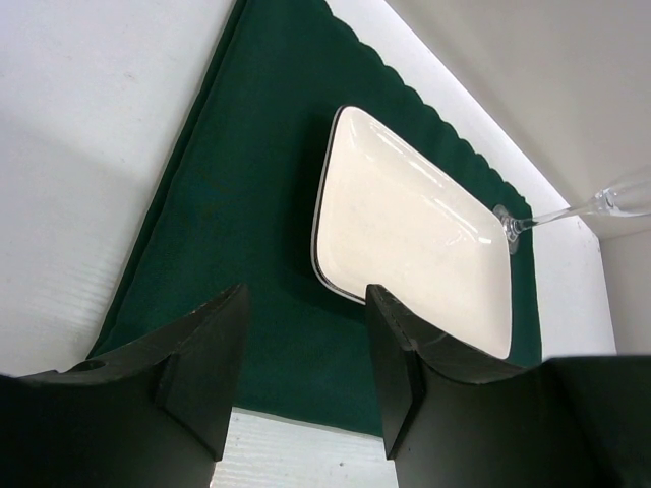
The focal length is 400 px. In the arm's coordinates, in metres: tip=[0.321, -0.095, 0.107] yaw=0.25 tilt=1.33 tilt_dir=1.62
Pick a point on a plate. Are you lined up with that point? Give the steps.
Plate: at (399, 226)
Spot straight below the gripper: (206, 329)
Gap right in the picture ≈ 0.156 m
Gap up in the picture ≈ 0.102 m
Picture right, in the arm's axes = (cos(yaw), sin(yaw)) = (cos(0.25), sin(0.25)) = (0.969, 0.247)
Picture up, in the arm's axes = (-sin(yaw), cos(yaw)) = (-0.247, 0.969)
Move = gap right × picture right + gap up × picture up = 0.156 × (0.969, 0.247) + 0.102 × (-0.247, 0.969) = (0.126, 0.137) m
Target = tip + move = (0.321, -0.095) + (0.126, 0.137) = (0.447, 0.042) m
Length of the move = √(0.126² + 0.137²) = 0.186 m
Lined up (within 0.02 m)? 0.186 ≥ 0.02, so no
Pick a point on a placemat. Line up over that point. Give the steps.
Placemat: at (229, 219)
Spot straight below the gripper: (206, 329)
Gap right in the picture ≈ 0.004 m
Gap up in the picture ≈ 0.066 m
Picture right, in the arm's axes = (cos(yaw), sin(yaw)) = (cos(0.25), sin(0.25)) = (0.969, 0.247)
Picture up, in the arm's axes = (-sin(yaw), cos(yaw)) = (-0.247, 0.969)
Move = gap right × picture right + gap up × picture up = 0.004 × (0.969, 0.247) + 0.066 × (-0.247, 0.969) = (-0.012, 0.065) m
Target = tip + move = (0.321, -0.095) + (-0.012, 0.065) = (0.309, -0.030) m
Length of the move = √((-0.012)² + 0.065²) = 0.066 m
Lined up before moving (within 0.02 m)? 0.066 ≥ 0.02, so no
